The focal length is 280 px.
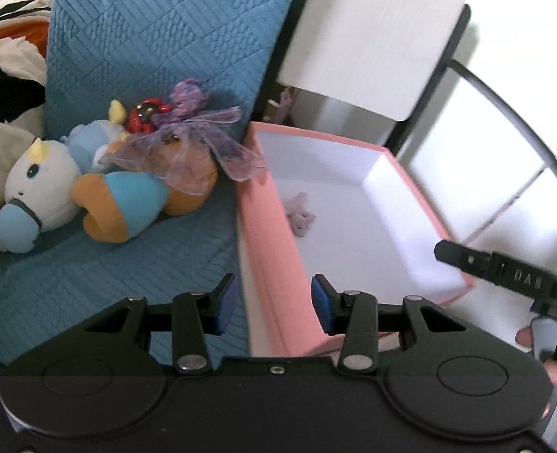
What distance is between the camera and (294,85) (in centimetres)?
45.2

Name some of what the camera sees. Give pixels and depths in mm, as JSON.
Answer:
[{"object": "blue quilted seat", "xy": [100, 284], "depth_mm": 317}, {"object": "red toy", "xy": [147, 115], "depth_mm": 356}, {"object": "white unicorn plush", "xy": [39, 185], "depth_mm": 262}, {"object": "pink box", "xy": [270, 261], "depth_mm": 365}, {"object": "purple ribbon bow", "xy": [206, 140], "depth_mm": 365}]

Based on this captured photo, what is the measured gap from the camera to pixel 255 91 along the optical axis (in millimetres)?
412

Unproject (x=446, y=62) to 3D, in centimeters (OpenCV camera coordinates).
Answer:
(35.3, -33.6, 44.5)

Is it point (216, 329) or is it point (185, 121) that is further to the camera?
point (185, 121)

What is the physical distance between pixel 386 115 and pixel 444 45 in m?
0.209

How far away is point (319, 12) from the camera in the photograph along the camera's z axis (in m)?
0.358

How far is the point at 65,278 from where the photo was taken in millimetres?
296

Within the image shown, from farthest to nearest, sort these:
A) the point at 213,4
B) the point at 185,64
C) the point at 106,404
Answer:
1. the point at 185,64
2. the point at 213,4
3. the point at 106,404

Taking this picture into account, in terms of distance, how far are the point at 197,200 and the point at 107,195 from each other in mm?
143

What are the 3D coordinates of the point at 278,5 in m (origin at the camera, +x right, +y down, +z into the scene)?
(0.001, -0.311, 0.313)

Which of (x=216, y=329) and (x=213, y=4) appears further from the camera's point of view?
(x=213, y=4)

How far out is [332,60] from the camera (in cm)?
42.7

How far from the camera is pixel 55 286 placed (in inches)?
11.17

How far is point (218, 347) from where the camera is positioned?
1.084 feet

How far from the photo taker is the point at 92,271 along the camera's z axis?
320mm

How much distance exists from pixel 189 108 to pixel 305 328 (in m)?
0.311

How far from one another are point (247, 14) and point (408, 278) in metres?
0.550
